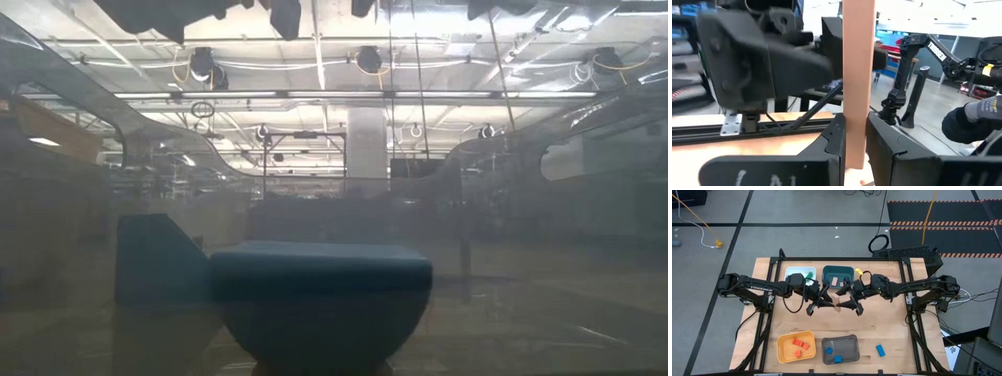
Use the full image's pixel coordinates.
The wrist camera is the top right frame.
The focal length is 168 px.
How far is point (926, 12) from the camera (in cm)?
501.4
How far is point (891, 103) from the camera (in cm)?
78.9
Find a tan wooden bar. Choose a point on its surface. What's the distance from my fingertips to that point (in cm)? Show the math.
Where the fingertips would meet: pixel (854, 124), depth ≈ 11.0 cm
Tan wooden bar: pixel (858, 77), depth ≈ 8.8 cm
Forward = object depth − fingertip depth = 8.8 − 11.0 = -2.2 cm
Right of the fingertips ≈ 0.0 cm
Down from the fingertips ≈ -2.8 cm
Straight-line distance = √(forward² + right² + down²) = √((-2.2)² + 0.0² + (-2.8)²) = 3.6 cm
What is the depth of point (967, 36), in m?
4.643
